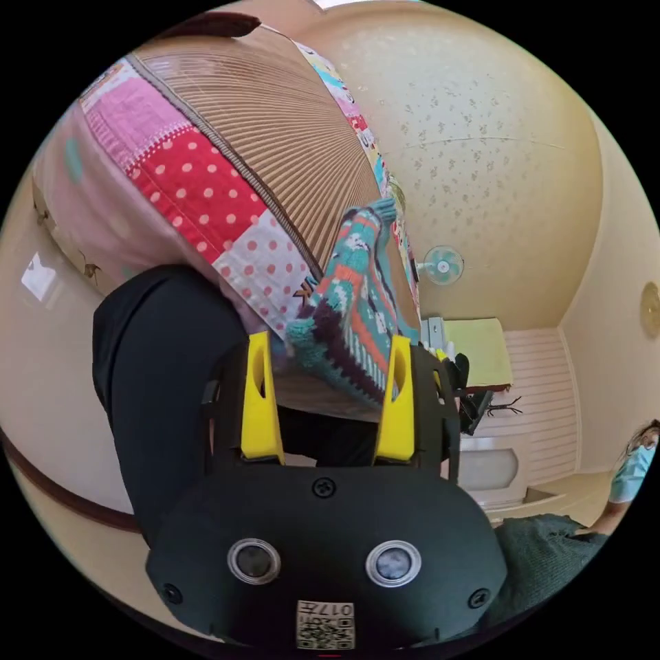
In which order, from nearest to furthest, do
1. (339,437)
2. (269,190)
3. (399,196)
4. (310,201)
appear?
1. (269,190)
2. (310,201)
3. (339,437)
4. (399,196)

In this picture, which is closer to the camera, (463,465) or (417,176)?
(417,176)

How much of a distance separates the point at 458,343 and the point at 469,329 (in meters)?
0.334

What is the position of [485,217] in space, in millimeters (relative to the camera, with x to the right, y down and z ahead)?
(1523, -1211, 1366)

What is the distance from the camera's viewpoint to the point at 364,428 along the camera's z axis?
58.6 cm

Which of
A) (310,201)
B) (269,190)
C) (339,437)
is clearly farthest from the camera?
(339,437)

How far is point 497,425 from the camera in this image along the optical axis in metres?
2.074

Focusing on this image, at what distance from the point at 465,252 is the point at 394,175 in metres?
1.171

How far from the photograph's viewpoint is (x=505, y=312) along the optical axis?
7.509ft

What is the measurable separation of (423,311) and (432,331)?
33.2 cm

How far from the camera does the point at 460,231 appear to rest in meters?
1.596

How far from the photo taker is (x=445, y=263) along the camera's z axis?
65.12 inches

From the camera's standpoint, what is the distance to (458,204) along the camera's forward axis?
1.371m

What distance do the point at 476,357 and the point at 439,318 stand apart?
2.635ft

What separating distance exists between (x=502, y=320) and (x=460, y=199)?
7.137 ft

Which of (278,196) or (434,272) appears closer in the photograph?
(278,196)

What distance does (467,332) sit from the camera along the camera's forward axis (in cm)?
256.8

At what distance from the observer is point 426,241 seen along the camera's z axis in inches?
71.88

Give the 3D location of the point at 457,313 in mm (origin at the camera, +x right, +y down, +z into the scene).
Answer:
(1892, -380, 2608)

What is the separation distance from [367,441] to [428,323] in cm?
259.9

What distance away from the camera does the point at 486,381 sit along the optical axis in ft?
7.107

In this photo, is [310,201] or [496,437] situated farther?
[496,437]

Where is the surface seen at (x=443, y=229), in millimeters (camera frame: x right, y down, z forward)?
(1141, -1127, 1655)
